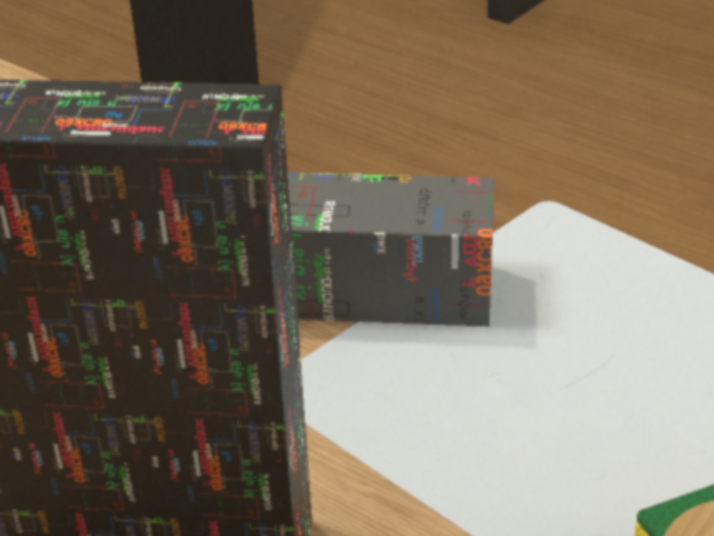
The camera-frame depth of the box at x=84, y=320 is 57.8 cm.
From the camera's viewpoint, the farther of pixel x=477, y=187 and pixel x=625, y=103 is pixel x=625, y=103.
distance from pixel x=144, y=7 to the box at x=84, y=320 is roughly 199.3 cm
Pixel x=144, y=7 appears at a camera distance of 248.2 cm.
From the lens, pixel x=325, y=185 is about 85.5 cm away.
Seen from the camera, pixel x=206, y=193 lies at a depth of 53.1 cm.
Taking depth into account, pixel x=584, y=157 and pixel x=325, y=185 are 187.0 cm apart.
